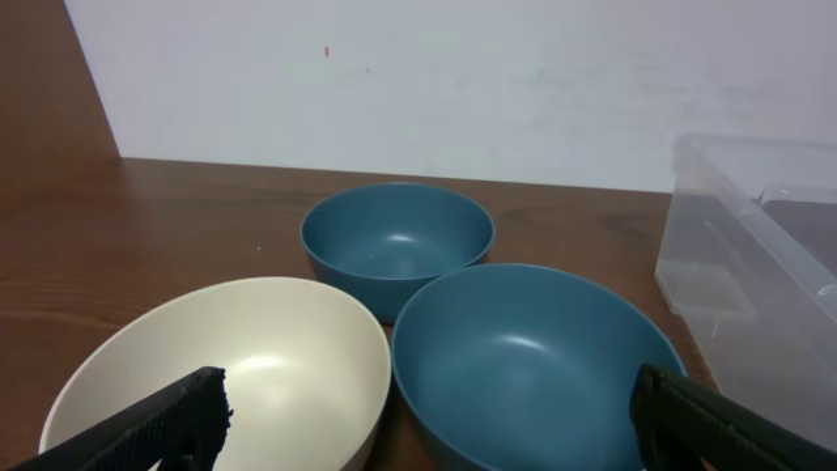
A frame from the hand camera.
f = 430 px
### Could you tell me how far to the left or right the white bowl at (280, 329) is from the fingers in mm? Roughly is fine. Number only. Count left as positive.
100

### With 200 millimetres more along my pointing direction, would I still be short of the white bowl?
No.

